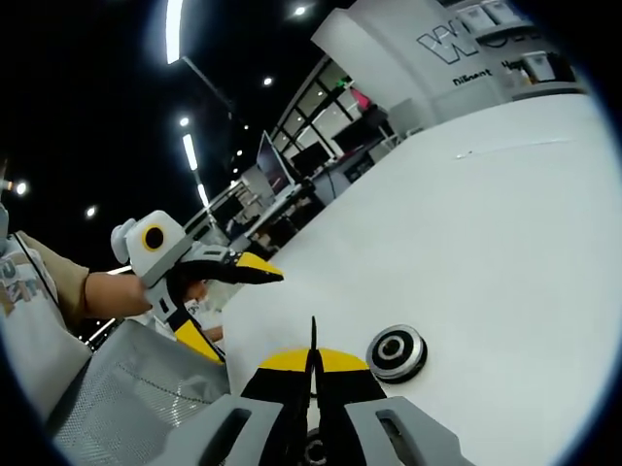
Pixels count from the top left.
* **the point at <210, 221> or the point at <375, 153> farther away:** The point at <210, 221>
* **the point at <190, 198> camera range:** 11.9ft
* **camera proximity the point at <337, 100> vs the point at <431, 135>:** The point at <431, 135>
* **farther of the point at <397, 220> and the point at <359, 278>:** The point at <397, 220>
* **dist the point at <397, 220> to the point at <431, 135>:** 2.0ft
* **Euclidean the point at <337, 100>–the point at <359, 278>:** 10.8ft
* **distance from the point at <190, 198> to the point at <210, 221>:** 2.3ft
